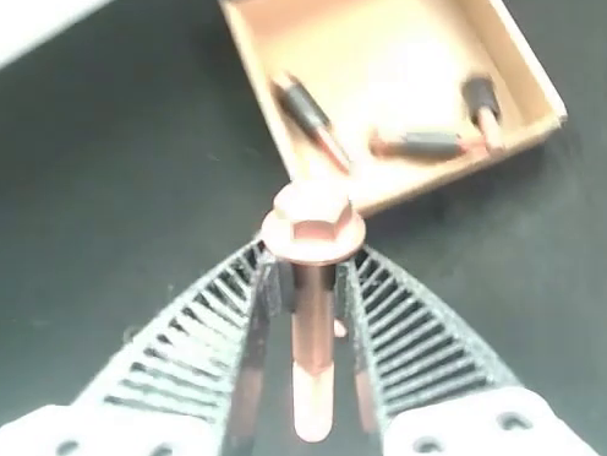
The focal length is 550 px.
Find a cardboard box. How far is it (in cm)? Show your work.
Pixel: (383, 26)
Opposite edges: (266, 118), (512, 18)
Size in the image = sqrt((512 - 266)**2 + (118 - 18)**2) = 266 px
True size ~ 16.4 cm
Depth = focal length * true size / size in the image = 550 * 16.4 / 266 = 33.9 cm
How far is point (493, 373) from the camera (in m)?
0.089
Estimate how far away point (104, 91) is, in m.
0.382
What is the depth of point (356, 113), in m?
0.358
